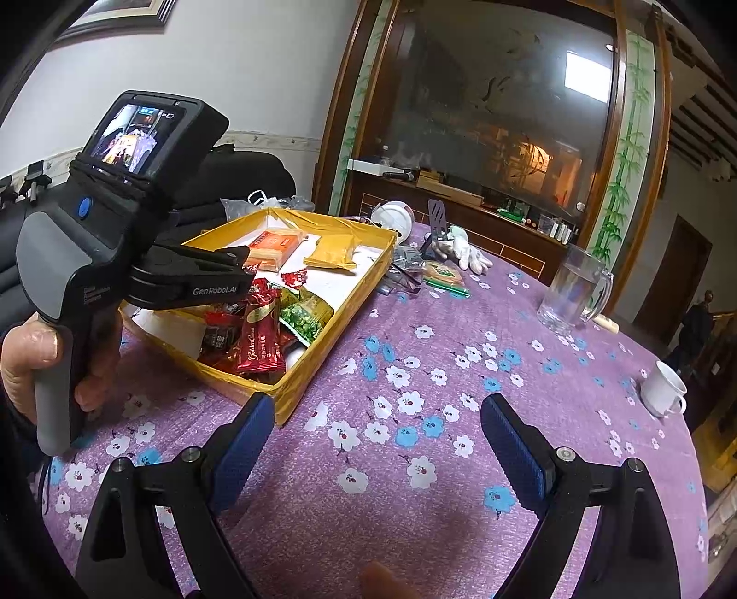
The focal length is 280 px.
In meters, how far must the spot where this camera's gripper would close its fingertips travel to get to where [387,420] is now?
0.088

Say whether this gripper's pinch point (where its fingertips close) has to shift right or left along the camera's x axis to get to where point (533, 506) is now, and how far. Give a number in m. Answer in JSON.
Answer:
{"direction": "right", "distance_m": 0.045}

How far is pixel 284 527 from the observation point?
0.120 meters

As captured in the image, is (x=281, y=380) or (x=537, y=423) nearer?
(x=281, y=380)

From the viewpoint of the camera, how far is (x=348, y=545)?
4.70 inches

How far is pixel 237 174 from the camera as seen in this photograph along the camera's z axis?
1.127 metres

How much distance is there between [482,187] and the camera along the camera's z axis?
1.267 metres

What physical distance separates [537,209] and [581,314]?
3.134ft

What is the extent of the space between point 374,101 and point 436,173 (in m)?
0.550

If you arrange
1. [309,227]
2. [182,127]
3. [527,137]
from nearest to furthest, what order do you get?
1. [182,127]
2. [309,227]
3. [527,137]

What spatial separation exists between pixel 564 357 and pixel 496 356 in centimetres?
14.4

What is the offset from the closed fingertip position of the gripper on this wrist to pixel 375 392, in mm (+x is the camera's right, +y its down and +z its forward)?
(-2, 25, 96)

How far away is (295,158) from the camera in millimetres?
1592

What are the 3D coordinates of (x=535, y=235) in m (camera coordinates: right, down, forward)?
(0.683, -0.347, 1.041)

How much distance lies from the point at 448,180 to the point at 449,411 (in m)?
1.421

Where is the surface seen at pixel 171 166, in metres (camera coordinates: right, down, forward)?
(-0.089, -0.065, 0.086)

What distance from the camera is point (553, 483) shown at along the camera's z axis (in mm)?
59

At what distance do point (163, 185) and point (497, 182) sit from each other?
145.6 centimetres

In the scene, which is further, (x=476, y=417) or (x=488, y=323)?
(x=488, y=323)

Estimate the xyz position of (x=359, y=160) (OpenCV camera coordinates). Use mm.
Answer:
(-92, -857, 1384)

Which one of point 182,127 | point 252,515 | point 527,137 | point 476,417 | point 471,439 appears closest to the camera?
point 182,127

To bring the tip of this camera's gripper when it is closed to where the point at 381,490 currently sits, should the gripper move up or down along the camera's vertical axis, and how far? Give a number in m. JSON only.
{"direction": "down", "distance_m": 0.073}

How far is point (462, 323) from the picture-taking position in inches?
14.26

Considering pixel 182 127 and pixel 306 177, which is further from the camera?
pixel 306 177

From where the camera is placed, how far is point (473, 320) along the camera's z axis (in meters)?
0.381

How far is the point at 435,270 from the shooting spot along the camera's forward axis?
470mm

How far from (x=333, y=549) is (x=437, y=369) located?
0.633 ft
